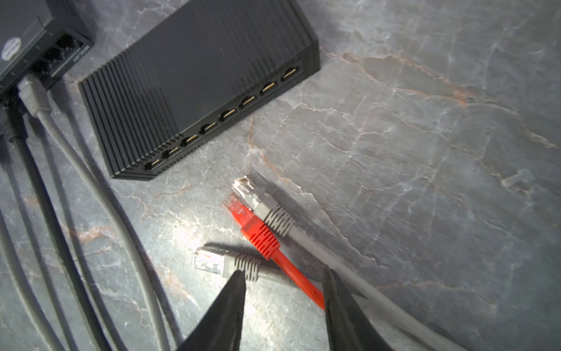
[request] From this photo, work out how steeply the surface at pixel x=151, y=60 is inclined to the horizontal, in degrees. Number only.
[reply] 1
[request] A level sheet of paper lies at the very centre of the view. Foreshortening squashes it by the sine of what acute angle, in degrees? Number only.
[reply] 78
